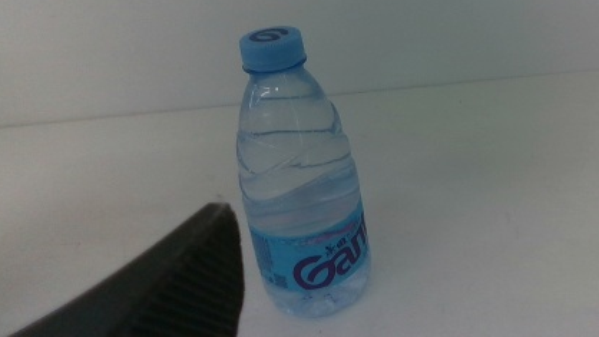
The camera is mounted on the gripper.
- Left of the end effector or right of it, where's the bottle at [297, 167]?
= left
